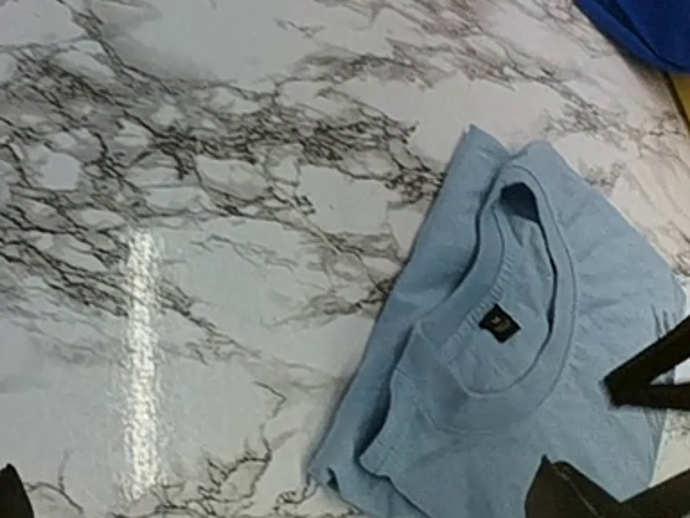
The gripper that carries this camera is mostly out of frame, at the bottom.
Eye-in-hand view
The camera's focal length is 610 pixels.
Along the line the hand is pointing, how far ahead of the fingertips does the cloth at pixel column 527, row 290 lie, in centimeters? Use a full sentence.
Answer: Measured along the approach axis, the fingertips are short of the cloth at pixel column 527, row 290 by 22.0 cm.
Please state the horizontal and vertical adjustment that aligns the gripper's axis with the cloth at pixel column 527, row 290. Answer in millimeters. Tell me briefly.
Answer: Move 149 mm right and 104 mm down.
